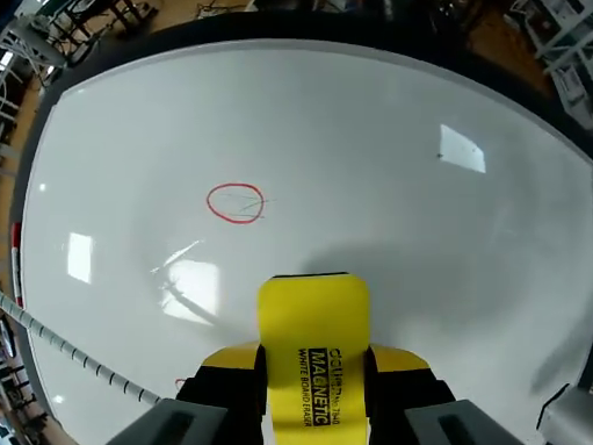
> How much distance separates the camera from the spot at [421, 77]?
6.5 in
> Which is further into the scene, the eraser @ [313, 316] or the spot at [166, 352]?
The spot at [166, 352]
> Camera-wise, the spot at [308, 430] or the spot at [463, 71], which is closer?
The spot at [308, 430]
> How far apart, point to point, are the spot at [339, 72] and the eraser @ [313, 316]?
7.1 in
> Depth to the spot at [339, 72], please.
6.7 in
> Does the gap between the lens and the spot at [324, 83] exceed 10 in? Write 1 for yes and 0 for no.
0
